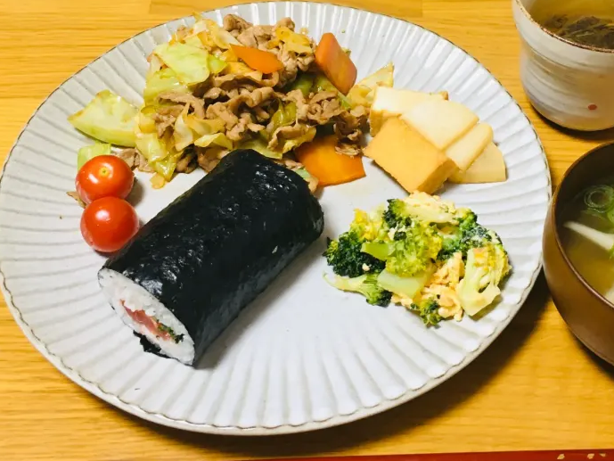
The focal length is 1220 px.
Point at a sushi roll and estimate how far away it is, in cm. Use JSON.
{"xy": [211, 254], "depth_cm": 53.7}
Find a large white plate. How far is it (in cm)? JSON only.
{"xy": [300, 309], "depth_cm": 55.6}
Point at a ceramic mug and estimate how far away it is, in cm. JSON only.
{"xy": [607, 70], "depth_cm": 58.8}
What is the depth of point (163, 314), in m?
0.526
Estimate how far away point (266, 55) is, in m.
0.628
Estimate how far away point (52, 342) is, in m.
0.525
